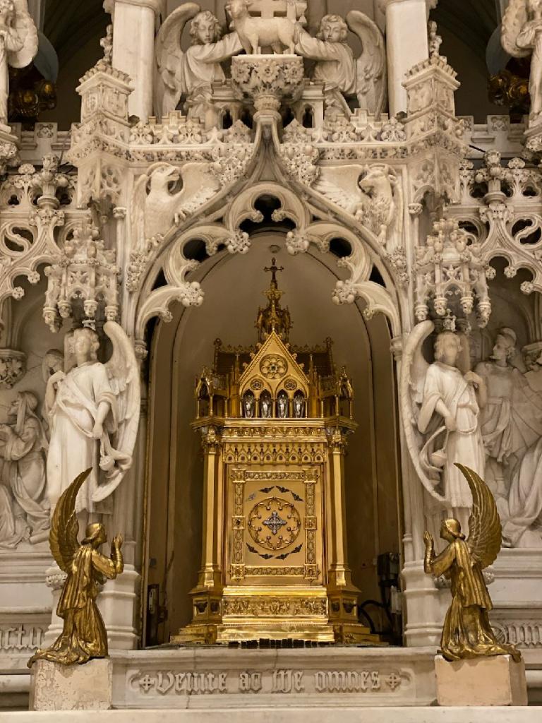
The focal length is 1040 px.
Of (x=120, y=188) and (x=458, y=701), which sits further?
(x=120, y=188)

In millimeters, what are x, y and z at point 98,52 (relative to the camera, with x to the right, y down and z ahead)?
(-2099, -3756, 12609)

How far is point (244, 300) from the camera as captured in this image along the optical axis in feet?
33.9

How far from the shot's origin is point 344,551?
894 centimetres

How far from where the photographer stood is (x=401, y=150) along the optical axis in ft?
28.4

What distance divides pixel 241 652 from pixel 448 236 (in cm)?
352

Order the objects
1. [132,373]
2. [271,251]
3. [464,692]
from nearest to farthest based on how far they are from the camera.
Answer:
[464,692] < [132,373] < [271,251]

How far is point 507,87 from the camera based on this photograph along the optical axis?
30.9 feet

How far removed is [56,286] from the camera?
7914 mm

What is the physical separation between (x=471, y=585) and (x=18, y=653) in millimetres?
3606

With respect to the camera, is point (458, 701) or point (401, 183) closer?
point (458, 701)

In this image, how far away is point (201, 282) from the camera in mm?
10000

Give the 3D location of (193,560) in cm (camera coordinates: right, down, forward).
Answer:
(-71, 183, 949)

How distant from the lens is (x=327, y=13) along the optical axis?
10.3 meters

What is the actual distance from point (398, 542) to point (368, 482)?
2.44 feet

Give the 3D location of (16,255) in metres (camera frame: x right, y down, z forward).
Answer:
(-2.06, -0.86, 8.39)

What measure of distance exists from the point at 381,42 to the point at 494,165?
193 cm

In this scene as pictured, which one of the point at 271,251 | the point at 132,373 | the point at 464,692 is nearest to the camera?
the point at 464,692

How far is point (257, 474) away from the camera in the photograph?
917 cm

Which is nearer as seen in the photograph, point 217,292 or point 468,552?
point 468,552

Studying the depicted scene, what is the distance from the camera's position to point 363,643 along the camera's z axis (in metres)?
8.27

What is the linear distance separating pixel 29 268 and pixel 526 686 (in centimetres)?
486

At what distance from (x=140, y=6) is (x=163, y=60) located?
1.69ft
